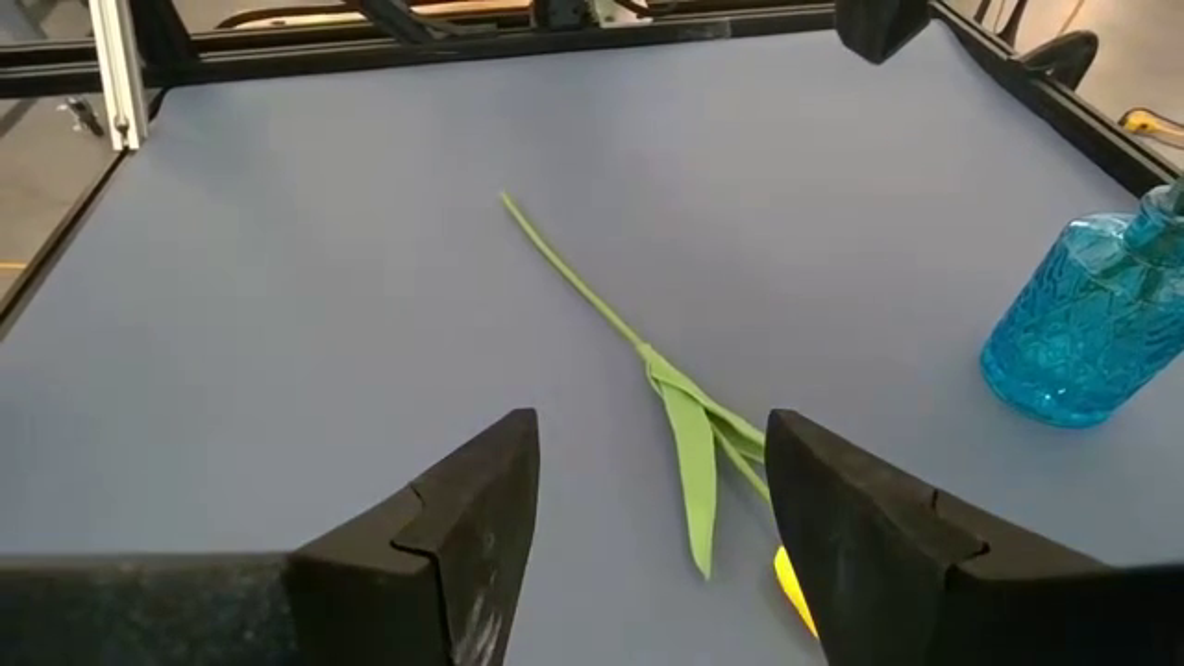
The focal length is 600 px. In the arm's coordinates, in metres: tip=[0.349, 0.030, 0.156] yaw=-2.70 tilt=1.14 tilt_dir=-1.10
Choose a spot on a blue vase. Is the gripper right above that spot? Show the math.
Blue vase: pixel (1086, 335)
Spot straight below the gripper: below the image
Error right in the image ≈ 0.202 m
Error up in the image ≈ 0.127 m
Image right, in the arm's axes = (cos(yaw), sin(yaw)) = (cos(-2.70), sin(-2.70)) = (-0.904, -0.427)
Image up, in the arm's axes = (-sin(yaw), cos(yaw)) = (0.427, -0.904)
Move = error right · image right + error up · image up = 0.202 · (-0.904, -0.427) + 0.127 · (0.427, -0.904) = (-0.128, -0.201) m
Goal = tip + move = (0.349, 0.030) + (-0.128, -0.201) = (0.221, -0.171) m
Length of the move = √((-0.128)² + (-0.201)²) = 0.238 m
Lined up (within 0.02 m)? 0.238 ≥ 0.02, so no
